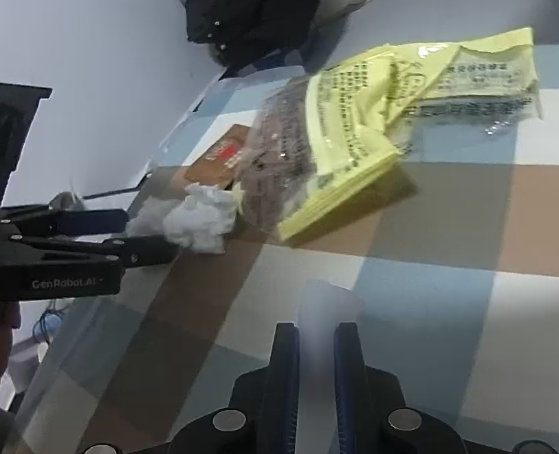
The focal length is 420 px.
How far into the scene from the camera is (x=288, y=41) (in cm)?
108.8

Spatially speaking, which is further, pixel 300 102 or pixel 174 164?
pixel 174 164

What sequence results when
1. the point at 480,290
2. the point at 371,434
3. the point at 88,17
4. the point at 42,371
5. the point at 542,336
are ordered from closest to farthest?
the point at 371,434
the point at 542,336
the point at 480,290
the point at 42,371
the point at 88,17

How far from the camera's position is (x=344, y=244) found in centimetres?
20.8

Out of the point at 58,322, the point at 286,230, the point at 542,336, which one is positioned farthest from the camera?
the point at 58,322

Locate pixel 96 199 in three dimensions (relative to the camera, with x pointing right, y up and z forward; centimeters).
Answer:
(-45.8, 6.8, 99.0)

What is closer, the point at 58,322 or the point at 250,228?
the point at 250,228

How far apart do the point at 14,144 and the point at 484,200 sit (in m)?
0.221

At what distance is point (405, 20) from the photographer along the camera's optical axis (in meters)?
1.238

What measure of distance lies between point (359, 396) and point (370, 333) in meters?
0.090

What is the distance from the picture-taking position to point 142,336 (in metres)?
0.238

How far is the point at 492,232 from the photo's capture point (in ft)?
0.556

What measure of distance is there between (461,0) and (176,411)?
1.445 metres

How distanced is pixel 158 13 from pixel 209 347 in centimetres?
125.8

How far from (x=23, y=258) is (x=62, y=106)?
3.179ft

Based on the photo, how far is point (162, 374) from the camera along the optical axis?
213 mm

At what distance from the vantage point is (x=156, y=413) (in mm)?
198

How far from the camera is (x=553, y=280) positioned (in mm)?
141

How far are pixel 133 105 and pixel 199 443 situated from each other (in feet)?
3.981

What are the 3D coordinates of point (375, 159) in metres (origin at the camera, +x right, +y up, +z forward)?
(0.040, 0.029, 0.175)

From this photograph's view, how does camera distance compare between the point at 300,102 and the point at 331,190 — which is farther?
the point at 300,102

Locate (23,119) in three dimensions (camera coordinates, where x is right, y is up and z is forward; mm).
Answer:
(-120, 49, 167)

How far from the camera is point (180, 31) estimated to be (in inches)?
49.29
